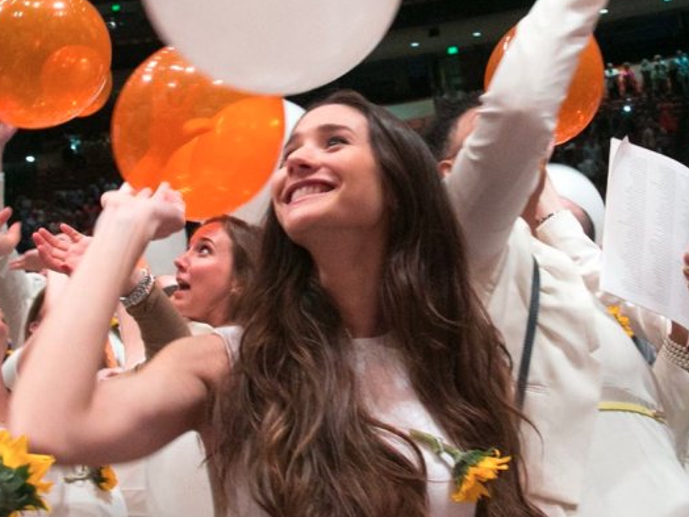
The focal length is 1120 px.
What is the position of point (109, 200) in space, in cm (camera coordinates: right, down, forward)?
(-30, -7, 142)

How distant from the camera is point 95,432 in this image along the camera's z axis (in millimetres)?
1295

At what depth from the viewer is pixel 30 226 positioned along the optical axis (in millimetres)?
11702

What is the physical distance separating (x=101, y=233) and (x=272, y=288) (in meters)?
0.38

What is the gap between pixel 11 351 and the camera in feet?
10.2

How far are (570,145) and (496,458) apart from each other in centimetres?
1170

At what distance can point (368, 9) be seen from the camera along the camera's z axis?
5.24ft

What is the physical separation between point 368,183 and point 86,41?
1.48 metres

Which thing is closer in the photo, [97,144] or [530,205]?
[530,205]

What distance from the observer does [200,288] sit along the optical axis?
2.87 m

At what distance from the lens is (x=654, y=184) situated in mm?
2308

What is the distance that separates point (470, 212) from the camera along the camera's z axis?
5.69 feet

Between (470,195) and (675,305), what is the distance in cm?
81

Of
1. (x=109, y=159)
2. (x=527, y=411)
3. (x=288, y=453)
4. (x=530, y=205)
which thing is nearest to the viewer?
(x=288, y=453)

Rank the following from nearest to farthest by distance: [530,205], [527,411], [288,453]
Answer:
[288,453], [527,411], [530,205]

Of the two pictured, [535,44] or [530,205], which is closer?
[535,44]

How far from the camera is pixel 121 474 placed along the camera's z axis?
261 centimetres

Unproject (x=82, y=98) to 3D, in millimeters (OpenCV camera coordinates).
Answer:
(-696, -425, 2905)

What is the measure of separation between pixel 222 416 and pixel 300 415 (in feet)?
0.37

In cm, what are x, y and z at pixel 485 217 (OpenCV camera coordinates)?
(22, -6, 174)

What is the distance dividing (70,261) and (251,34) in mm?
458

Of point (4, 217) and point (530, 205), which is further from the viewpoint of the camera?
point (530, 205)

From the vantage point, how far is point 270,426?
143 centimetres
